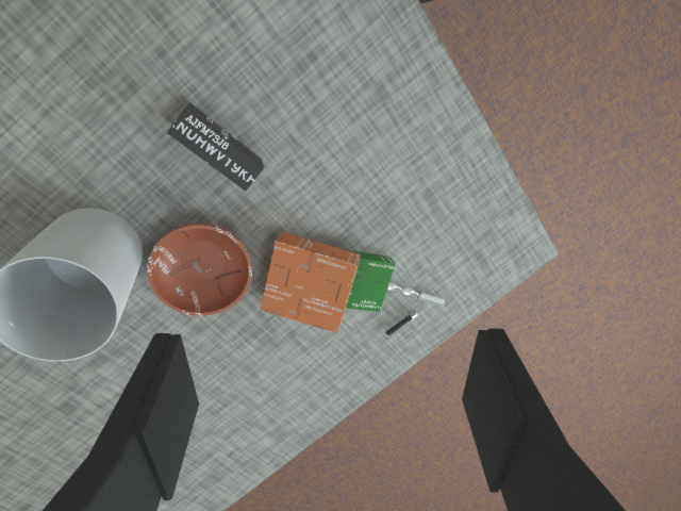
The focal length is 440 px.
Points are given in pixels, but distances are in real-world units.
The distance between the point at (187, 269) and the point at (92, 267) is 0.13 metres.
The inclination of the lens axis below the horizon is 63 deg.
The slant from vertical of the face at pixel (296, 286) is 68 deg.
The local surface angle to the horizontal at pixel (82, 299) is 89 deg.
